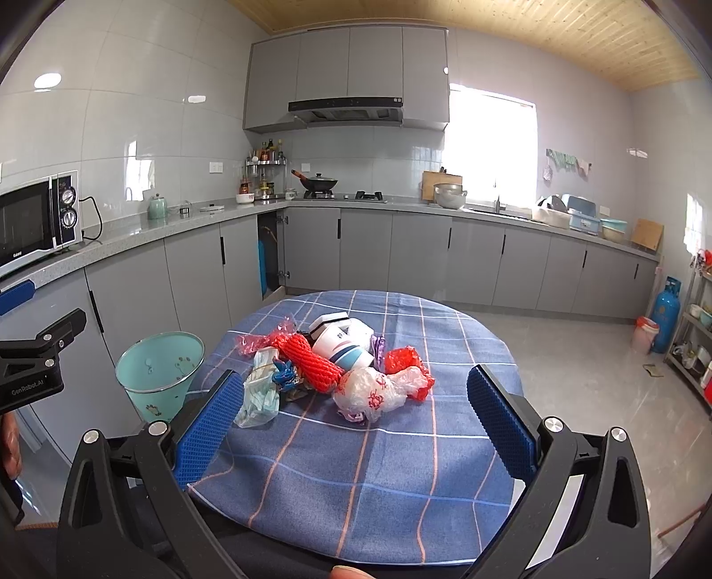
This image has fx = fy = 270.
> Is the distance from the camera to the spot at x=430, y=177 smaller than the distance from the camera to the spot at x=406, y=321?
No.
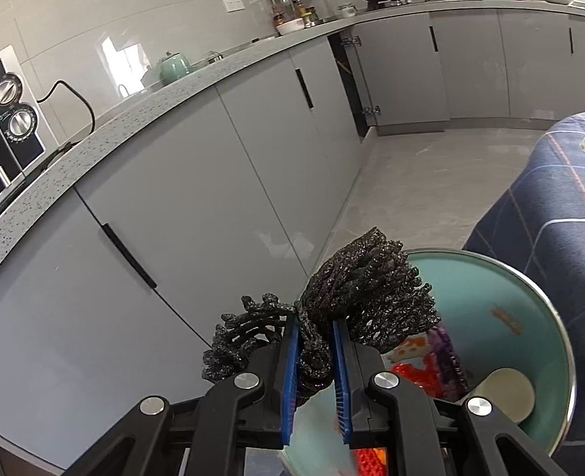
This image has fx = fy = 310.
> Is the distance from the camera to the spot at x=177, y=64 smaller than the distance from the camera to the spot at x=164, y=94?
No.
